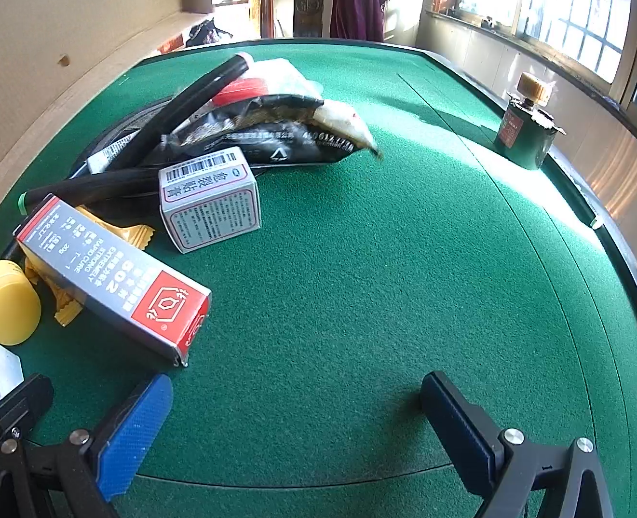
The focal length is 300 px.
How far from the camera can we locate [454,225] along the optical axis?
0.577 ft

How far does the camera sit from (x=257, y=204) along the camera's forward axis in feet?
0.497

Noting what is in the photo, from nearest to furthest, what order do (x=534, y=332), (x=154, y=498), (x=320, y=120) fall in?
(x=154, y=498) → (x=534, y=332) → (x=320, y=120)

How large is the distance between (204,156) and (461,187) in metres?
0.179

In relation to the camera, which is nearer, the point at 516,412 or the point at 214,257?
the point at 516,412

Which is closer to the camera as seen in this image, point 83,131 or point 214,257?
point 214,257

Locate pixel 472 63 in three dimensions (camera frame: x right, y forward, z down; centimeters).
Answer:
(83.3, 118.2, -105.8)

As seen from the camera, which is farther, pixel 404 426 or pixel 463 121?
pixel 463 121

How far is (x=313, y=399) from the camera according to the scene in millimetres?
109

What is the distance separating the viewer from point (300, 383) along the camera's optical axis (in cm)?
11.3

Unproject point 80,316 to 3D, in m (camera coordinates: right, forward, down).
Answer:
(-0.129, 0.122, 0.028)

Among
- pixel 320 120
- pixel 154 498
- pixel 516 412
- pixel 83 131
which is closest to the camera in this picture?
pixel 154 498

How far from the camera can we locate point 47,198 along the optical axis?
0.097 meters

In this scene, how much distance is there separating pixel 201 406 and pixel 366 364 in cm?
7.1

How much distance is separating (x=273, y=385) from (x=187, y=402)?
3.7cm

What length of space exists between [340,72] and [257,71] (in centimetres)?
20.4

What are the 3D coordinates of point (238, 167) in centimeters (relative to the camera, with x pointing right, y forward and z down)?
(-4.1, 14.8, -4.9)

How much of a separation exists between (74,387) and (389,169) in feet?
0.782

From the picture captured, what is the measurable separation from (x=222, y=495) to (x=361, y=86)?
0.399 m

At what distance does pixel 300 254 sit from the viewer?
0.505ft

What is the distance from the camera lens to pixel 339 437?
0.100 meters

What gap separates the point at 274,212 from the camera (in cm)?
17.2

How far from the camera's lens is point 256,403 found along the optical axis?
10.7 centimetres
